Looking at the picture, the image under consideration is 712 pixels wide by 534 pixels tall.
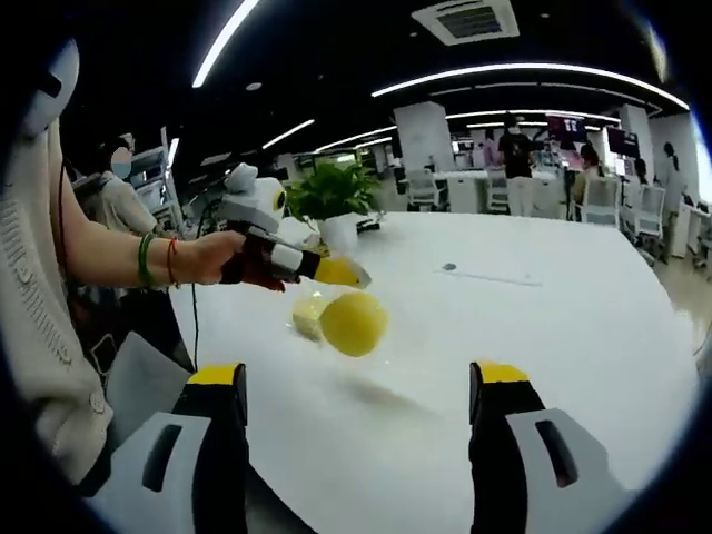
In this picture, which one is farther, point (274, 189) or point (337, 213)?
point (337, 213)

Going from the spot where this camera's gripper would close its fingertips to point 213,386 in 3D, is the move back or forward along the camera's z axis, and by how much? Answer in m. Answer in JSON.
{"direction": "back", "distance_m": 0.052}

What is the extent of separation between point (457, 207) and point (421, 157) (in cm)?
285.8

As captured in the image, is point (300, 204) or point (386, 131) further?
point (386, 131)

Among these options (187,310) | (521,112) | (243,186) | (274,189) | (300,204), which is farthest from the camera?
(521,112)

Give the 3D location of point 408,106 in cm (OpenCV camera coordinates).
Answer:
(126.9, -388.7, 478.7)

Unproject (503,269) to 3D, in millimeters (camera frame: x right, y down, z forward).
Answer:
(368, 17, 512)

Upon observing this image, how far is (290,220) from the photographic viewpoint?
1761 millimetres

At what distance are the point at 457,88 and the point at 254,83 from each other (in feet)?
13.95

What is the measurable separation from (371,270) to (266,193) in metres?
0.45

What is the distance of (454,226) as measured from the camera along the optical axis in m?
0.90

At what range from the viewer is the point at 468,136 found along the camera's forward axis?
4.86 meters

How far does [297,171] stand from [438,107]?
3.95 meters

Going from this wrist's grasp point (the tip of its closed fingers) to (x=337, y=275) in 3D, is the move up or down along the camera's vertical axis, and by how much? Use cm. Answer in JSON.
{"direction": "up", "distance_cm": 4.2}

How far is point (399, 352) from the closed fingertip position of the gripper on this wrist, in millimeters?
254

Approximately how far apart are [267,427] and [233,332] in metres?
0.30

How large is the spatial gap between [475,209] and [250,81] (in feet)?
12.13

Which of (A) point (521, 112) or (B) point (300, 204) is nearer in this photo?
(B) point (300, 204)

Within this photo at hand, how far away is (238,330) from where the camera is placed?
0.49 meters

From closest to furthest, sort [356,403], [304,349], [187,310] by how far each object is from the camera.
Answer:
[356,403], [304,349], [187,310]

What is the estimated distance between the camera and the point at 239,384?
0.279 ft

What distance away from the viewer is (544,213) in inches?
87.01

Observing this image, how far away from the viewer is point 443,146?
497.0cm

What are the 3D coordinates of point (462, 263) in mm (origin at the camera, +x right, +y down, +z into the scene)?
(282, 0, 591)

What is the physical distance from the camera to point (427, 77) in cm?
298.1

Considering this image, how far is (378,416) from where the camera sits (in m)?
0.25

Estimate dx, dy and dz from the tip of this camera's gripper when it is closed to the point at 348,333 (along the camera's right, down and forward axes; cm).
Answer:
(-2.1, 2.6, 13.6)
